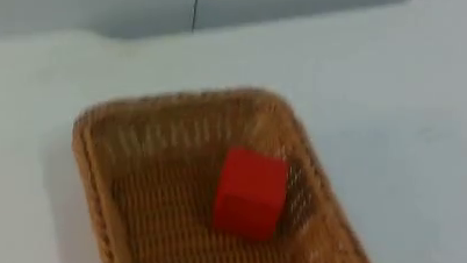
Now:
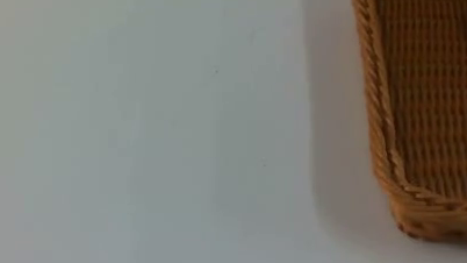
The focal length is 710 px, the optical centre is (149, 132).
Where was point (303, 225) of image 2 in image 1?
out of view
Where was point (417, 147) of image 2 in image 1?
out of view
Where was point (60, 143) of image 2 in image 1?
out of view
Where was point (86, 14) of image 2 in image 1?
out of view
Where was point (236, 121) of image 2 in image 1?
out of view
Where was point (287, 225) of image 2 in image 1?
out of view
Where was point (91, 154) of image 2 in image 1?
out of view
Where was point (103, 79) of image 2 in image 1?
out of view
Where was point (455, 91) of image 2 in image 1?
out of view
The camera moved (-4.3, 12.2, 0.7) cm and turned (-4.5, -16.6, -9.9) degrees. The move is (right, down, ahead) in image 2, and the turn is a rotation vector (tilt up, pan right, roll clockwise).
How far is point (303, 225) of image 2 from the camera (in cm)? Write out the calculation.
In image 1: out of view, so can't triangulate
Depth by eye: about 45.5 cm
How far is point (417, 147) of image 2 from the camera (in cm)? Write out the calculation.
In image 1: out of view, so can't triangulate
Depth by eye: about 47.9 cm
